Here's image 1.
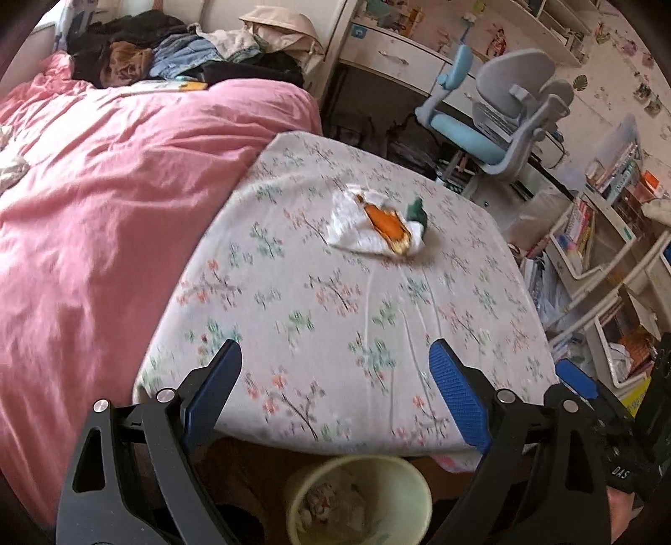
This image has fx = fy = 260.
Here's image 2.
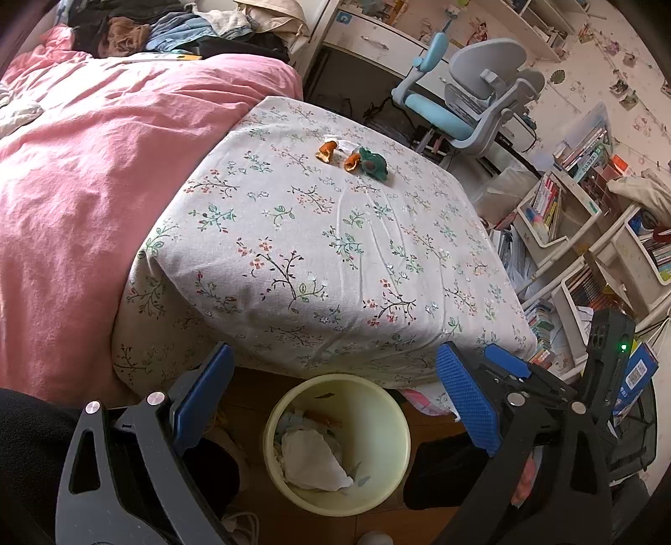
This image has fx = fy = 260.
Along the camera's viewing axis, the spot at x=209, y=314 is 0.22 m out.
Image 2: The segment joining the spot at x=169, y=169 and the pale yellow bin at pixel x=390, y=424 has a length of 0.47 m.
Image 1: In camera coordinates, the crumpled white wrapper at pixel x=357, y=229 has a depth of 0.29 m.
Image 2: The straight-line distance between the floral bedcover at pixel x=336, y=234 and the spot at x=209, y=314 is 0.15 m.
